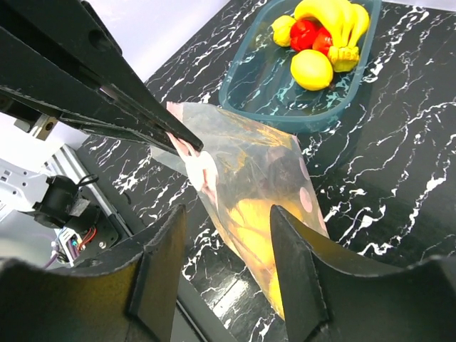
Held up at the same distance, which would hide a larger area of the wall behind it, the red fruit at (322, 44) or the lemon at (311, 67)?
the lemon
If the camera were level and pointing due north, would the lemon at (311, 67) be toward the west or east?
east
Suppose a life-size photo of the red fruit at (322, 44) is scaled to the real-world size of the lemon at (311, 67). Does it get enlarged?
yes
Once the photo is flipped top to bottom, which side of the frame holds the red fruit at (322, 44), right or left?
right
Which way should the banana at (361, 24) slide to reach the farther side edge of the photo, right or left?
left
